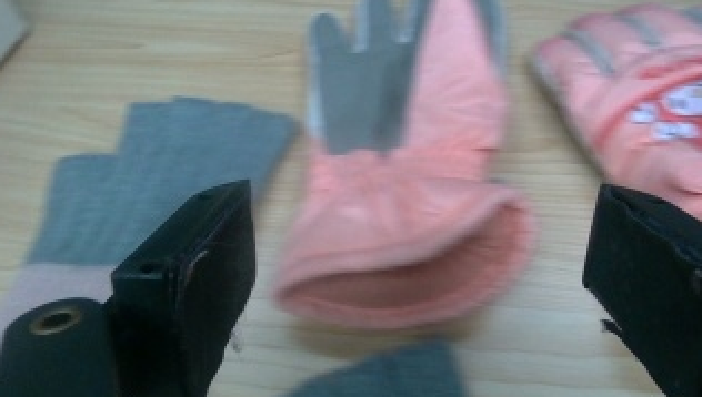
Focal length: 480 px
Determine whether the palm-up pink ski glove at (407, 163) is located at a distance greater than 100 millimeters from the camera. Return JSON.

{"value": true}

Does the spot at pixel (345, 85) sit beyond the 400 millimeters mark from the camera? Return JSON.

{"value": false}

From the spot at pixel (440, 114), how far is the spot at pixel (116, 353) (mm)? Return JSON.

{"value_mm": 171}

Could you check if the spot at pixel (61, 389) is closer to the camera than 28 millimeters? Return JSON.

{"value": false}

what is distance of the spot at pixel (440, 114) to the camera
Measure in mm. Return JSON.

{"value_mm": 208}

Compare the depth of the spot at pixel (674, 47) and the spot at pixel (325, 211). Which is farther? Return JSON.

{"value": "spot at pixel (674, 47)"}

